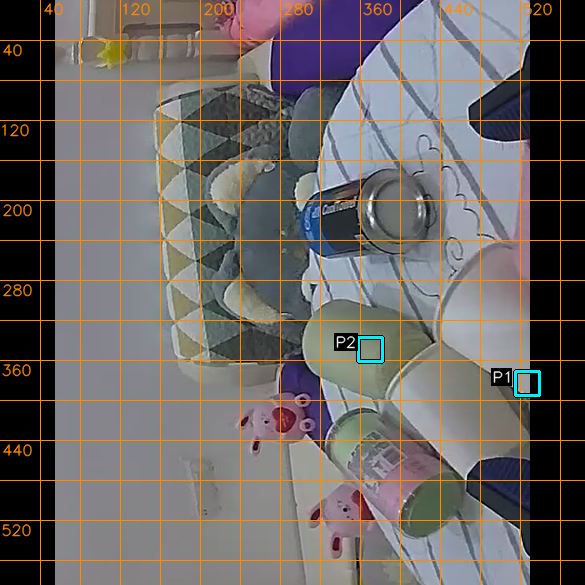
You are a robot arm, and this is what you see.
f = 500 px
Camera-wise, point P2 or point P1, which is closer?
Should be point P1.
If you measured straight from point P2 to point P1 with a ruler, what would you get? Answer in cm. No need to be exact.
My estimate is 16 cm.
